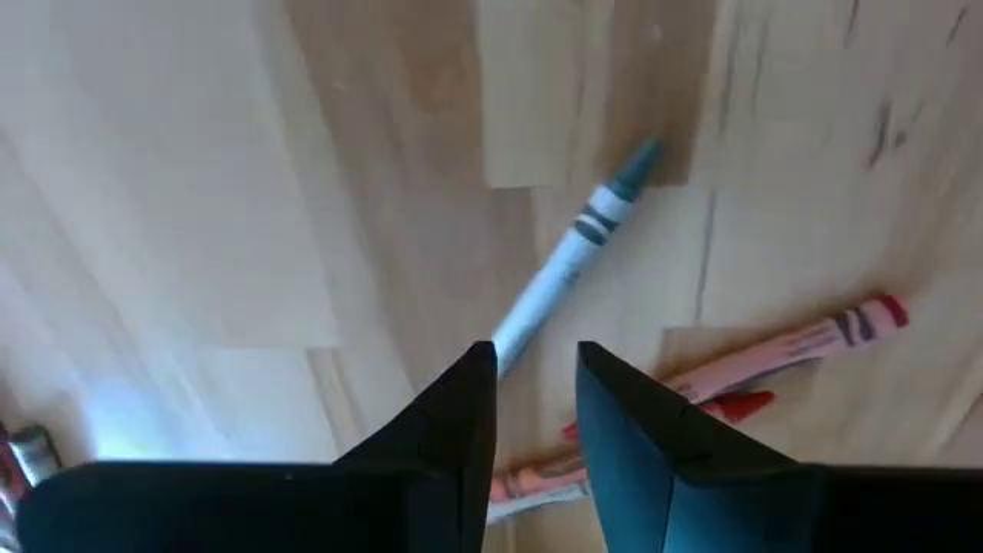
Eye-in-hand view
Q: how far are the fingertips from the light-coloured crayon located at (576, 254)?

Approximately 27 mm.

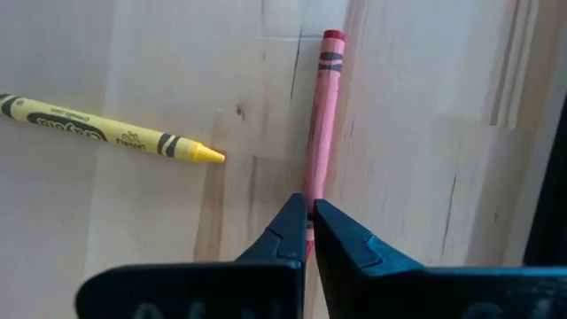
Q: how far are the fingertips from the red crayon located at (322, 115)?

Approximately 35 mm.

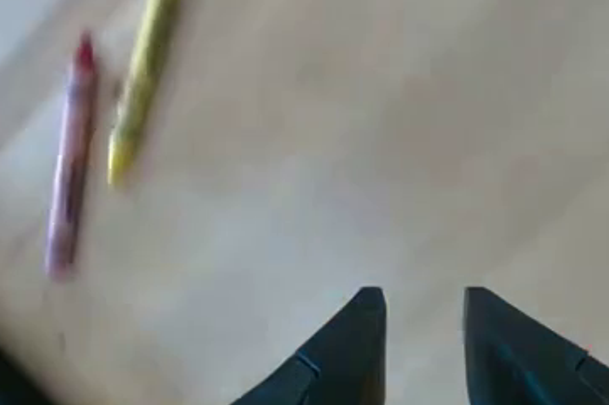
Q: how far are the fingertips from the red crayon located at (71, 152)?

Approximately 167 mm.

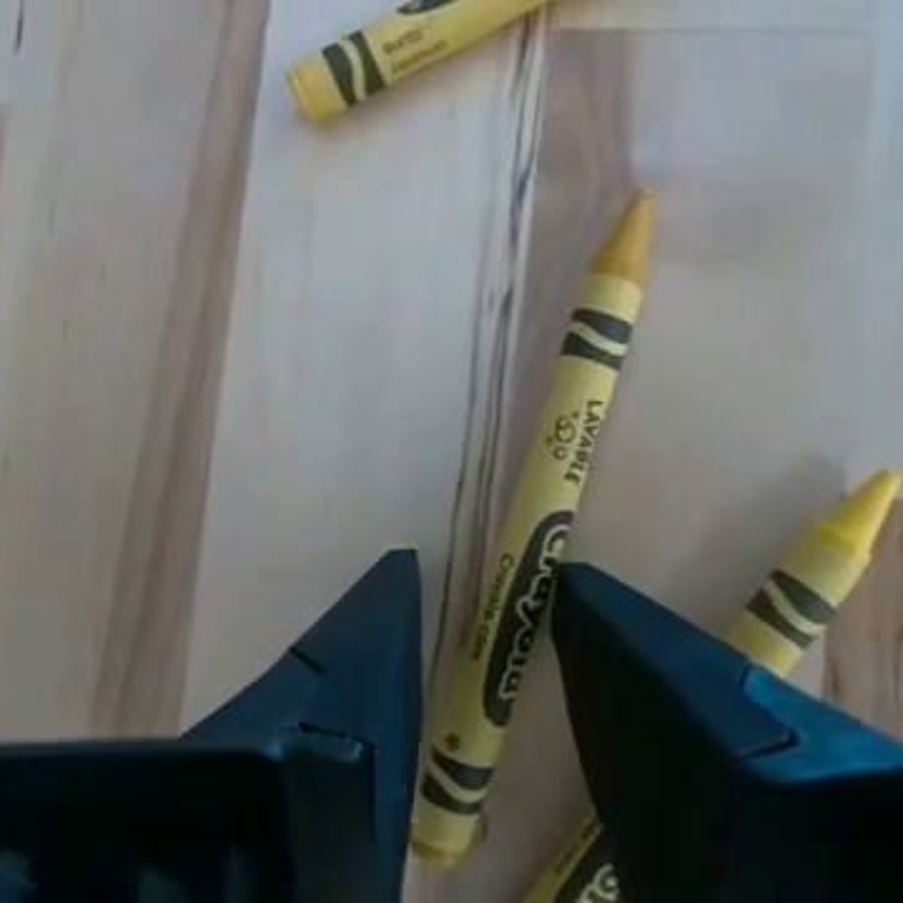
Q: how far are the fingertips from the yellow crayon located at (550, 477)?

Approximately 17 mm.

